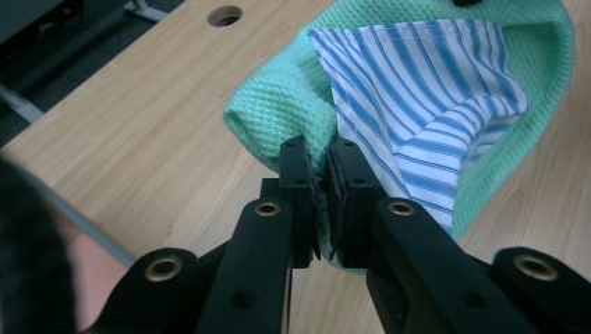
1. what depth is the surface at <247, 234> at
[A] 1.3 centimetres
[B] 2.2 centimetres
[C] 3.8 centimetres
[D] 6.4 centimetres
D
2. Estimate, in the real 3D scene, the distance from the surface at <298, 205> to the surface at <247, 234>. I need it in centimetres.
1.8 centimetres
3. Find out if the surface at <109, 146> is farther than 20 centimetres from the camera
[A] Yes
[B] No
A
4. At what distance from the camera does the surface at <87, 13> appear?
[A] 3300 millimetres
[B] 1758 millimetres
B
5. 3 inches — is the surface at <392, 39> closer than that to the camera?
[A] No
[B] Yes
A
